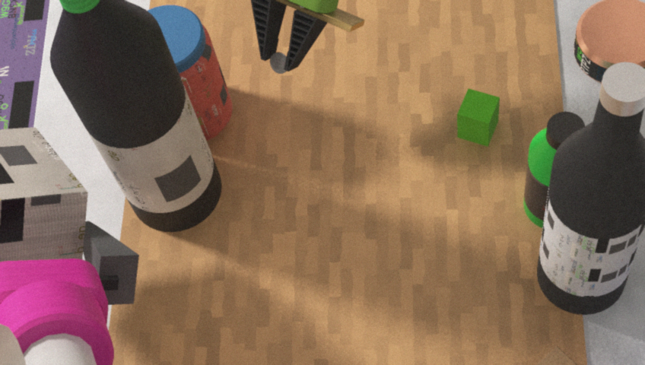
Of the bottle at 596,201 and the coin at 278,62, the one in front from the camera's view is the bottle.
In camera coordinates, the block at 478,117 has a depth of 986 millimeters.
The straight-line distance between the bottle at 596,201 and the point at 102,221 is 482 millimeters.
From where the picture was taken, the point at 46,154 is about 873 millimeters away.
